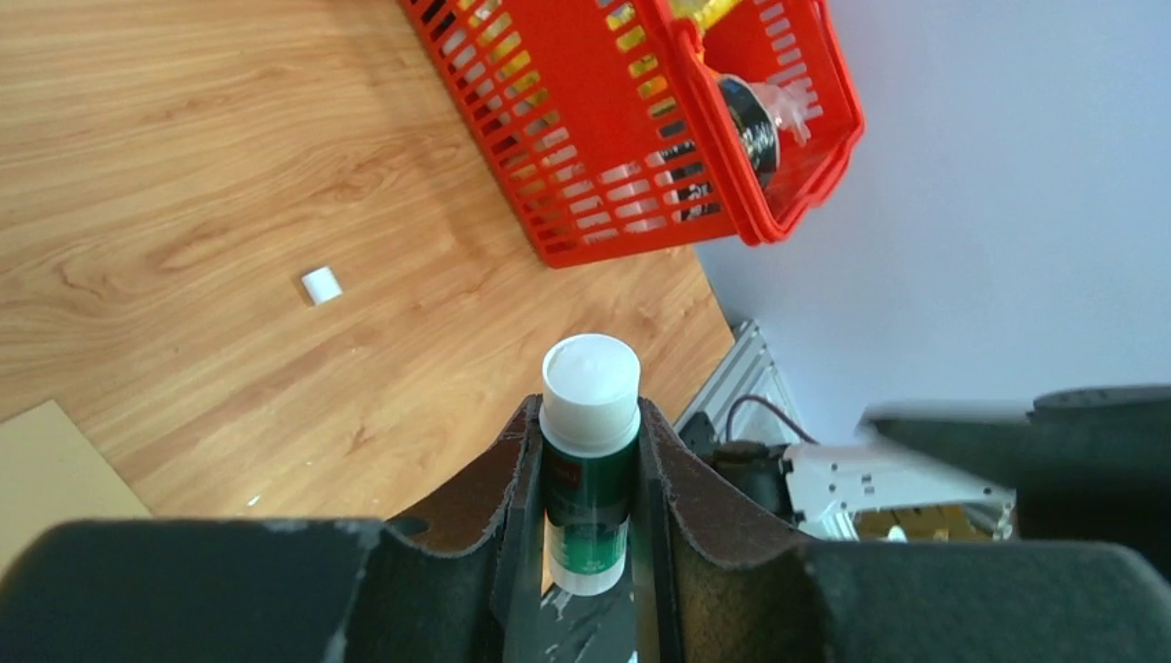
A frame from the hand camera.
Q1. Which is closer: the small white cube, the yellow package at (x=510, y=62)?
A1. The small white cube is closer.

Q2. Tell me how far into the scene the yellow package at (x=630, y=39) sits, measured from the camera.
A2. Close to 408 mm.

